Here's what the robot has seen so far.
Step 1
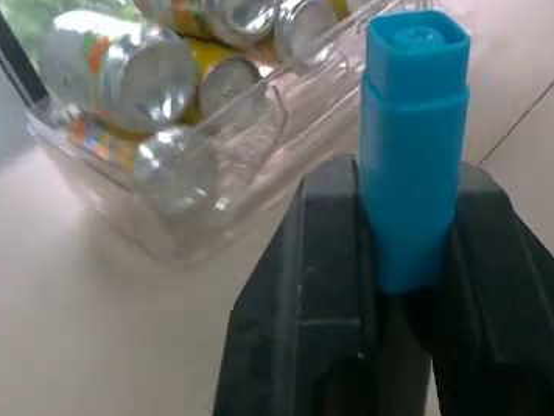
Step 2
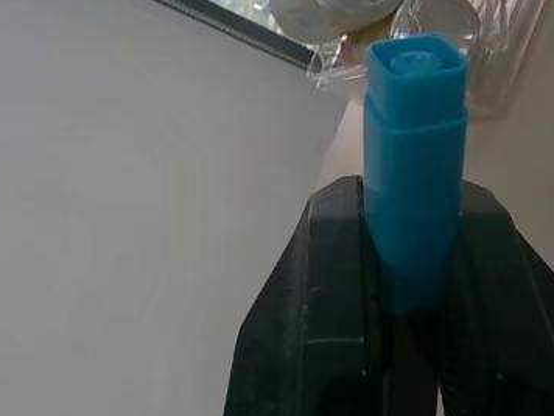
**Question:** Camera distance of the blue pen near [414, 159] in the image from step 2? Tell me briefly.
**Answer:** About 6.7 centimetres from the camera.

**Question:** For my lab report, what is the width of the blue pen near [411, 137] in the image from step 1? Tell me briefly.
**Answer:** Around 1.1 centimetres, I'd say.

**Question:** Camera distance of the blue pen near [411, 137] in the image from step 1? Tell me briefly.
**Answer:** 6.6 centimetres from the camera.

